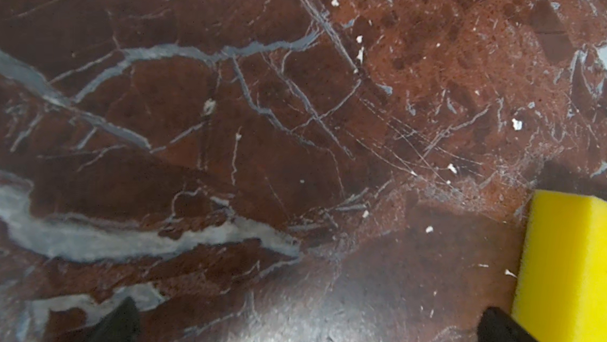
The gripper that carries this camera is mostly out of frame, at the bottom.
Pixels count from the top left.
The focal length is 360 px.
State the lateral offset of the yellow sponge at (601, 262) with respect to the gripper tips. Give it in mm. Right: 122 mm.
how far do I still have to push forward to be even with the yellow sponge at (601, 262)
Give it in mm. 44 mm.
